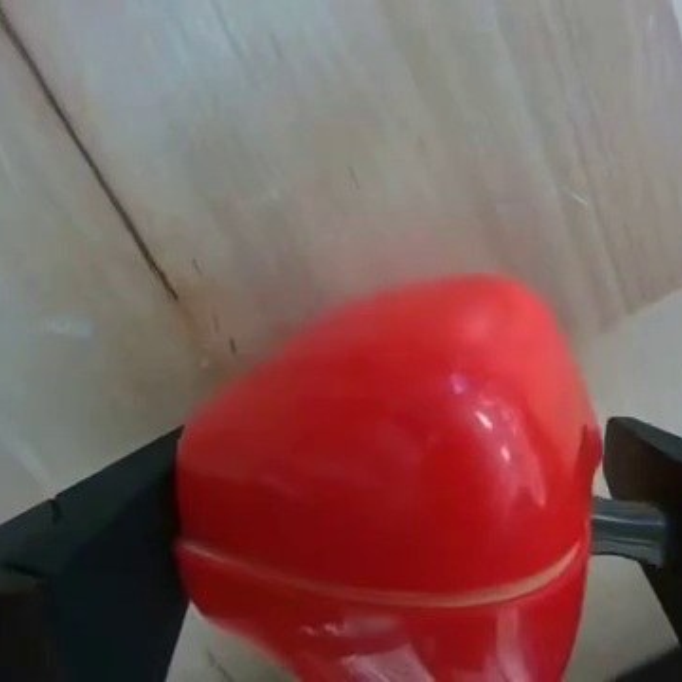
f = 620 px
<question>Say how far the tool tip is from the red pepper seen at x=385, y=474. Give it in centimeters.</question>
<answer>The red pepper seen at x=385, y=474 is 3.8 centimeters away.</answer>
